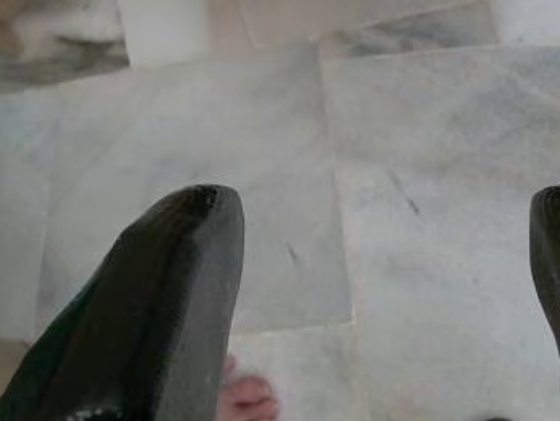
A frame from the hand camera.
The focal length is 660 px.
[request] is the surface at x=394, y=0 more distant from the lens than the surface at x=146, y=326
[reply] yep
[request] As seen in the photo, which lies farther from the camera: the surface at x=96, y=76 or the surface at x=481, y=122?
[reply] the surface at x=96, y=76
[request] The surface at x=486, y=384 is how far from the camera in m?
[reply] ~0.646 metres
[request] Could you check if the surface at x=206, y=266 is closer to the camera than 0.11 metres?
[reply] yep
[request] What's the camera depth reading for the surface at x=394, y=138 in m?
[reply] ~0.708 metres
